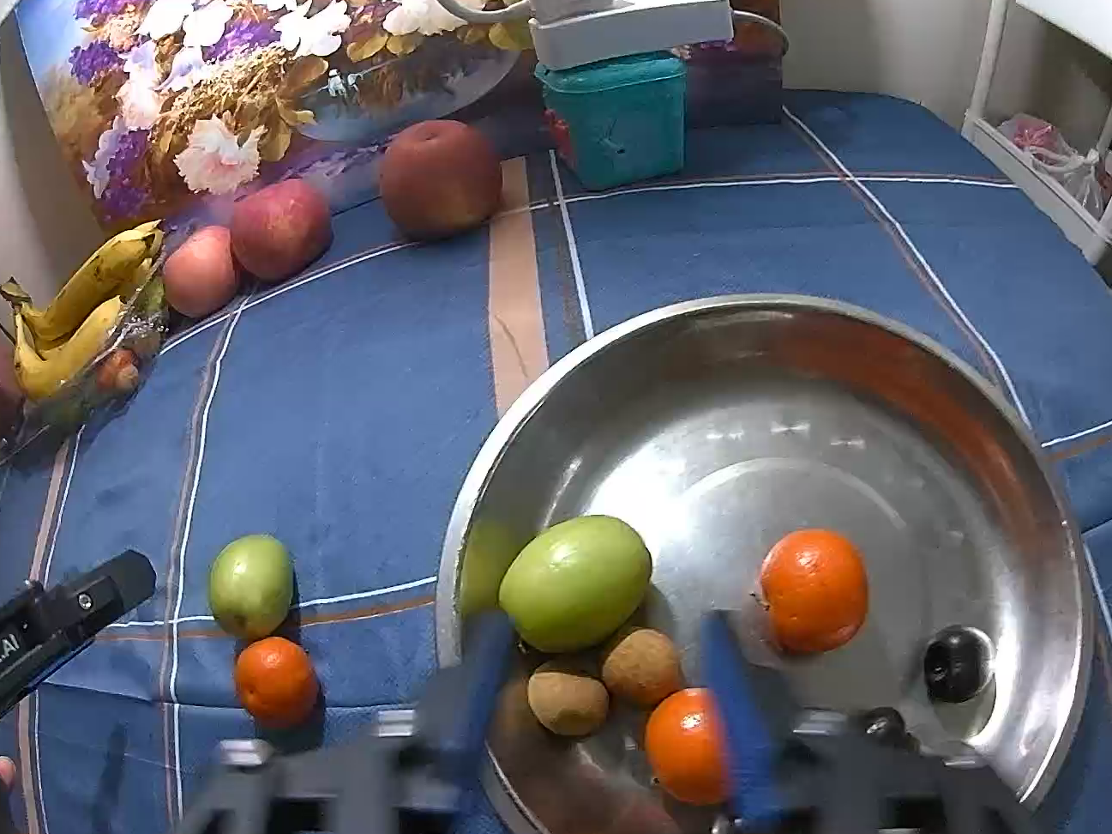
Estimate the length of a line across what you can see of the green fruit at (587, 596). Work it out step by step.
True size ≈ 3.8 cm
Edge pixels: (541, 533), (614, 632)
Size in pixels = √((614 - 541)² + (632 - 533)²) = 123 px
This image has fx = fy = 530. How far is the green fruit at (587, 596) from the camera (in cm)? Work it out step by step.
Depth = focal length × true size / size in pixels = 530 × 3.8 / 123 = 16.4 cm
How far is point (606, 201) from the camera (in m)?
0.285
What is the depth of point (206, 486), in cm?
23.1
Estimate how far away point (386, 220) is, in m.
0.315
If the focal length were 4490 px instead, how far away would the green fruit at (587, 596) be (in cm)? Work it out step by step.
Depth = focal length × true size / size in pixels = 4490 × 3.8 / 123 = 138.7 cm
